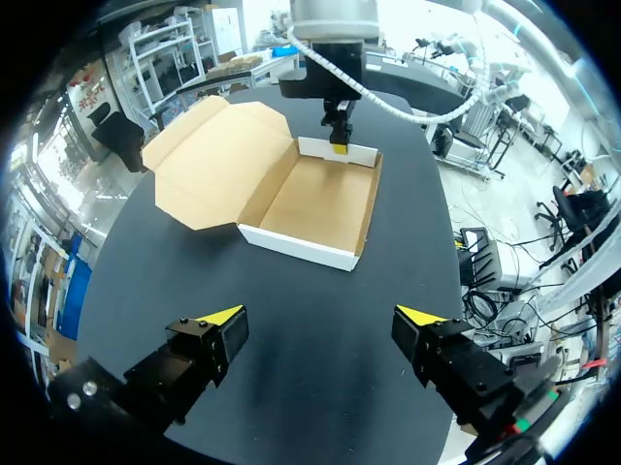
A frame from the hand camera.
point x=473, y=149 distance from viewpoint	48 inches
point x=460, y=134 distance from viewpoint	49 inches
point x=318, y=302 distance from viewpoint	9 inches
point x=172, y=272 distance from viewpoint	10 inches
point x=223, y=143 distance from viewpoint	10 inches
point x=426, y=164 distance from viewpoint	14 inches
